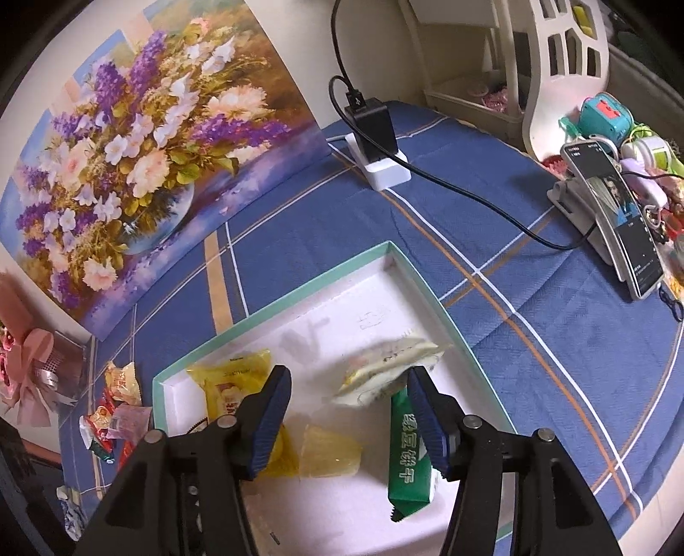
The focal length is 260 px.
Please report the distance between the lens and the point at (127, 379).
1: 0.12 m
2: 0.25 m
2
ok so the point at (210, 96) and the point at (351, 411), which one is further away from the camera in this shot
1: the point at (351, 411)
2: the point at (210, 96)
2
the depth at the point at (358, 171)?
1: 0.32 m
2: 0.19 m
1
The point at (315, 215) from the point at (127, 379), distance?
1: 0.20 m
2: 0.33 m
3: 0.13 m
4: 0.08 m
2
How far back from the lens is the point at (315, 215)?
1: 0.08 m
2: 0.15 m
3: 0.30 m
3
What's the distance to the point at (355, 122) from the camera position?
1: 0.07 m
2: 0.12 m
3: 0.40 m
4: 0.22 m
4
